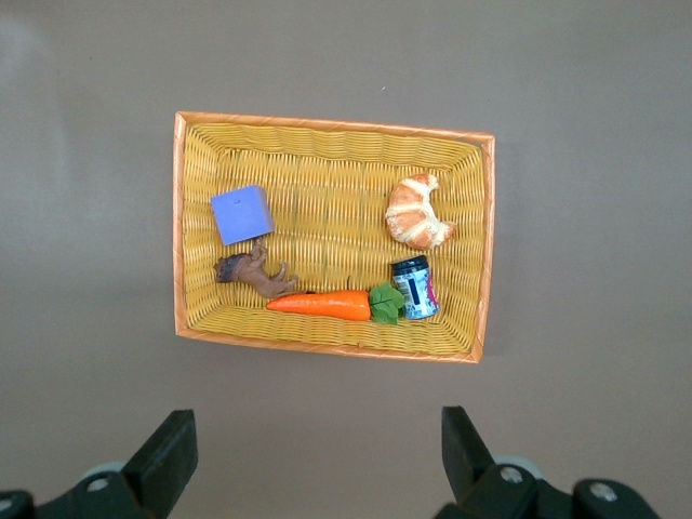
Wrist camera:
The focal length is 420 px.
[request] Distance the end effector must still advance to draw even with the yellow woven tray at column 328, row 173? (Unit: m)
[reply] Roughly 0.423m ahead of the tips.
[request] As viewed from the wrist camera, by how much is the yellow woven tray at column 328, row 173 above or below the gripper's line? (Unit: m)
[reply] Just 0.131m up.
